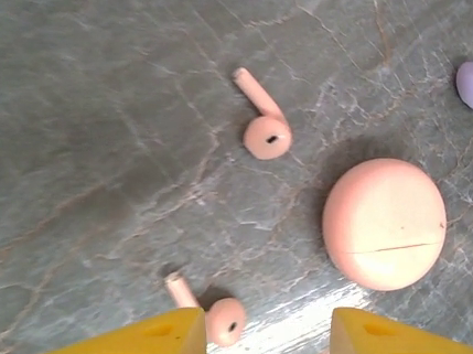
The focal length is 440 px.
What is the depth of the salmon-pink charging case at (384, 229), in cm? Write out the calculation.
Actual size ≈ 4.8 cm
Edges: (384, 159), (384, 289)
Size in pixels = 289 - 159 = 130 px
Distance from the camera = focal length · actual size / size in pixels = 440 · 4.8 / 130 = 16.2 cm
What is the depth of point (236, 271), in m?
0.159
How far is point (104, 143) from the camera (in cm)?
14.2
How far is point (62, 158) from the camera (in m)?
0.138
